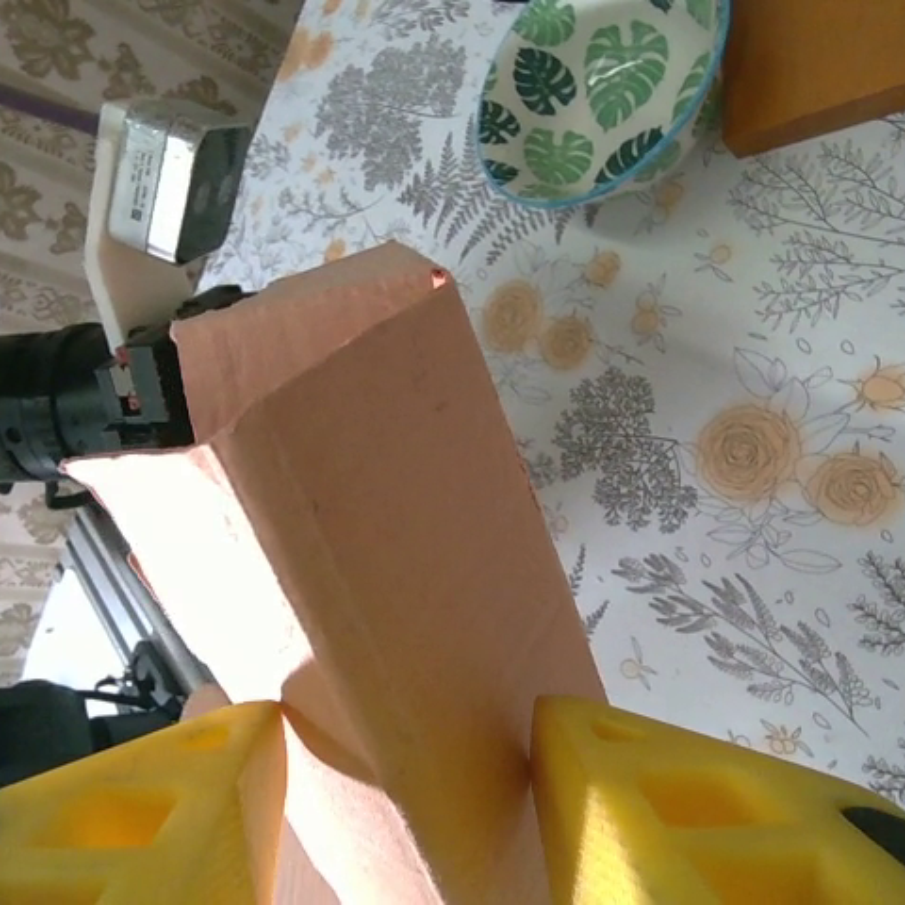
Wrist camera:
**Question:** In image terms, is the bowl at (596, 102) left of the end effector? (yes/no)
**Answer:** No

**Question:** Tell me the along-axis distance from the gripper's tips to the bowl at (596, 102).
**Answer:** 33.3 cm

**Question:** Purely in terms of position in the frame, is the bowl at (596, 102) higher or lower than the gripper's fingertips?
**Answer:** Higher

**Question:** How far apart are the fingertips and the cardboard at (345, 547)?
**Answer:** 3.3 cm

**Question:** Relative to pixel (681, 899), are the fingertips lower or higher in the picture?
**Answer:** Higher

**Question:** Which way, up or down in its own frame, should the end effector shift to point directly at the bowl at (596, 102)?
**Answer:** Up

